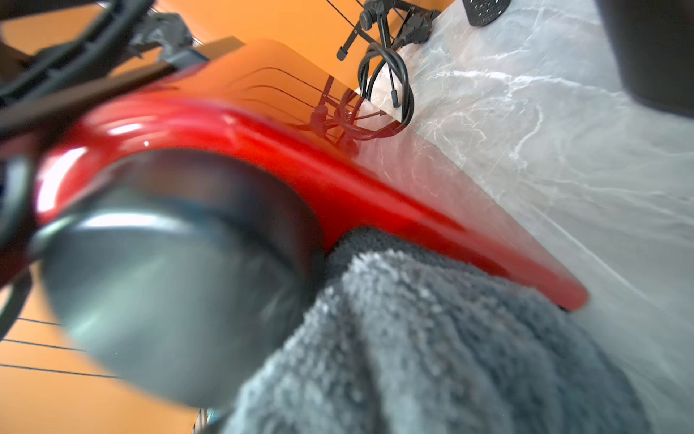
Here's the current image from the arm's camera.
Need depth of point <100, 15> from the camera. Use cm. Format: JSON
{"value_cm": 9.7}
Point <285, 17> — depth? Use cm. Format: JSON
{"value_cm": 48.0}
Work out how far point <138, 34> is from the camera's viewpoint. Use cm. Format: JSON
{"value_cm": 10.4}
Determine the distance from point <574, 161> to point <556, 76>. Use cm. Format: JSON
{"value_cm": 7.1}
